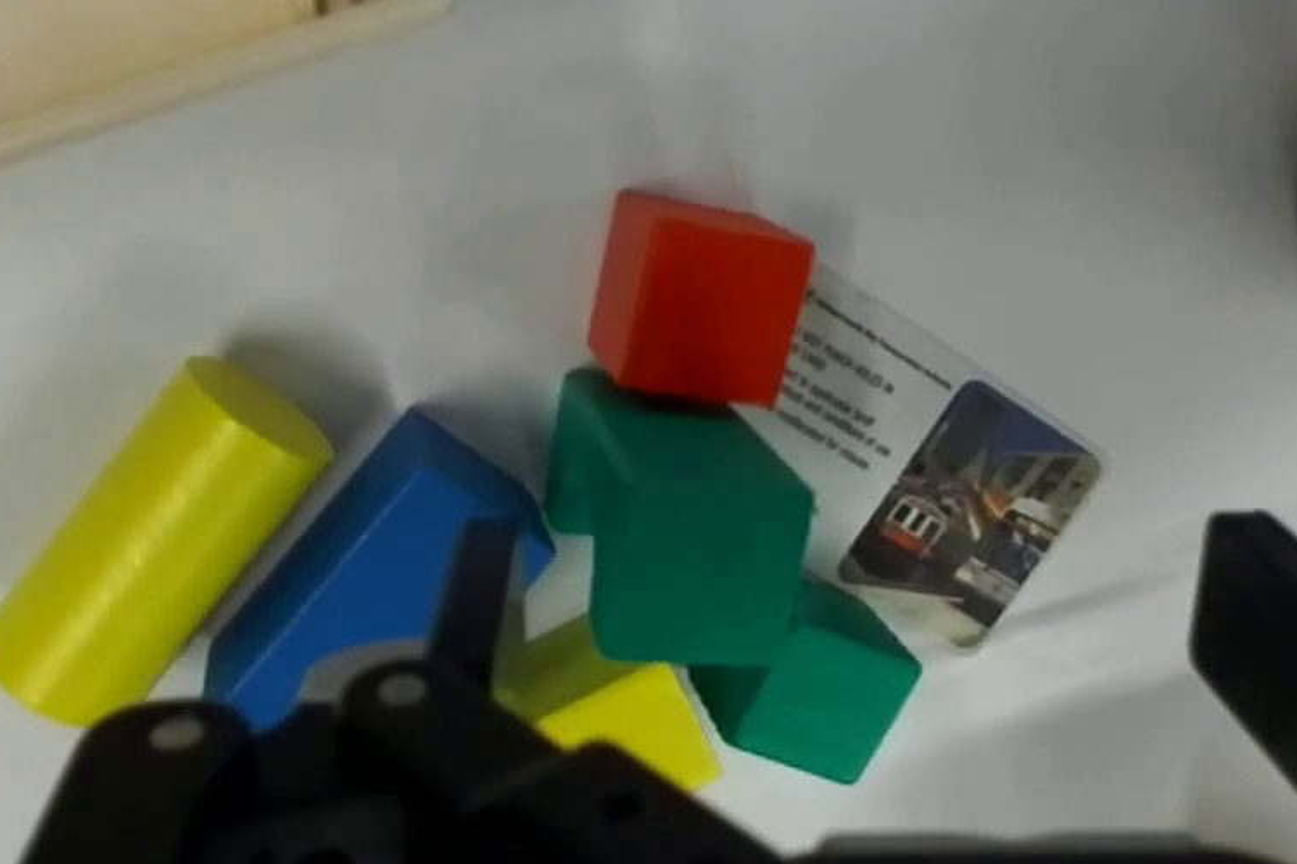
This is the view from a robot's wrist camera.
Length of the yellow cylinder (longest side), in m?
approx. 0.06 m
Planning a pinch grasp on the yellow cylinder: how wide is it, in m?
approx. 0.03 m
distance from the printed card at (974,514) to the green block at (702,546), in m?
approx. 0.10 m
